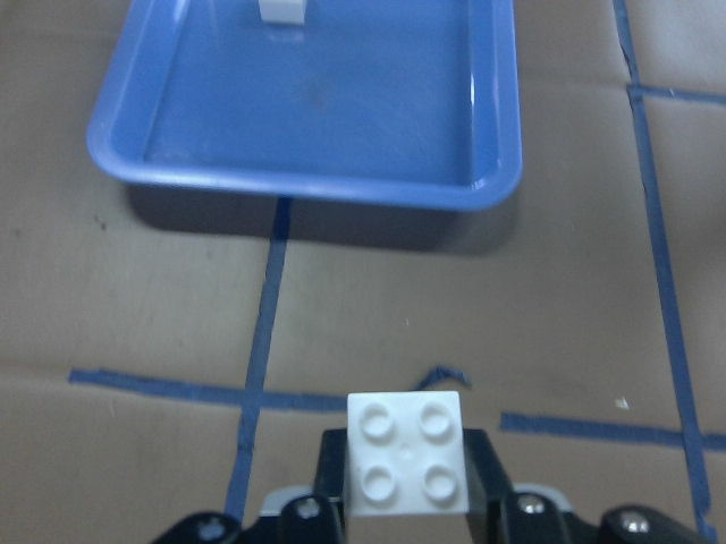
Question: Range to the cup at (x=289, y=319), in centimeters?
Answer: not in view

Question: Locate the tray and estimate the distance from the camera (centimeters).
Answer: (x=306, y=180), 30.8 cm

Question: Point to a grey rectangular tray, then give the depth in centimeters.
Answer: not visible

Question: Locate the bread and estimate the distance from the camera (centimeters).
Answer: not in this picture

